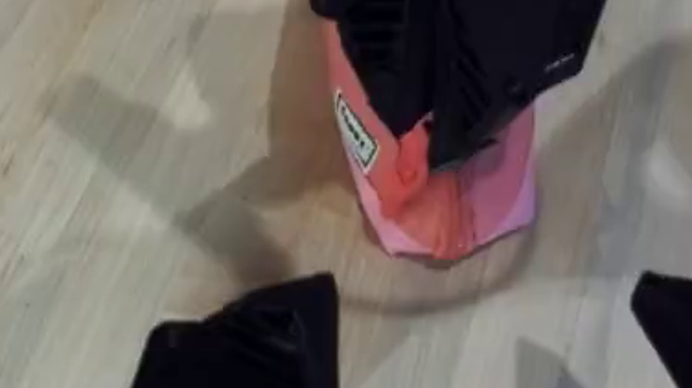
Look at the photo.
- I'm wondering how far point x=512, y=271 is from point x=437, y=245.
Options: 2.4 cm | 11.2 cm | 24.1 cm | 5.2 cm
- 5.2 cm
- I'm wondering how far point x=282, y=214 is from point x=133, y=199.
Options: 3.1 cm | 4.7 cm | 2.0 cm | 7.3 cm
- 7.3 cm
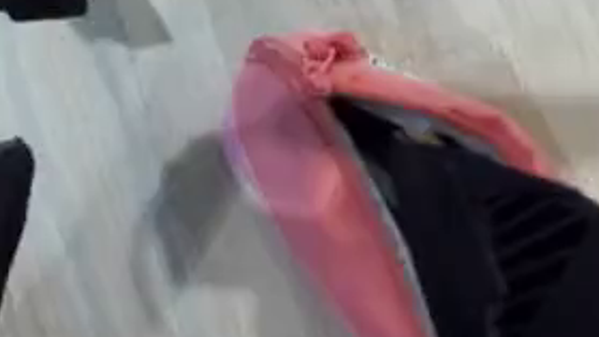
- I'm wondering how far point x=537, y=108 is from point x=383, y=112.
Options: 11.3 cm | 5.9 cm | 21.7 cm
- 11.3 cm
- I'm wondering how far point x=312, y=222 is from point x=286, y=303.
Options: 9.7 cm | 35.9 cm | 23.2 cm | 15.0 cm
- 9.7 cm
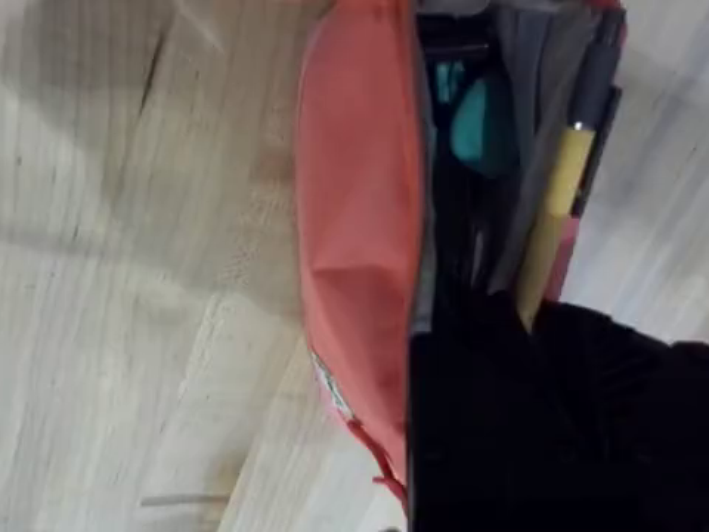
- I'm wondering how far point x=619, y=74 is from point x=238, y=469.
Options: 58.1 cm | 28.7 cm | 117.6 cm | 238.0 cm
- 28.7 cm
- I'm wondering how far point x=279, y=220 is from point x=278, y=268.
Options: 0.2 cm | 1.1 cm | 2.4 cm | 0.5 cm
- 2.4 cm
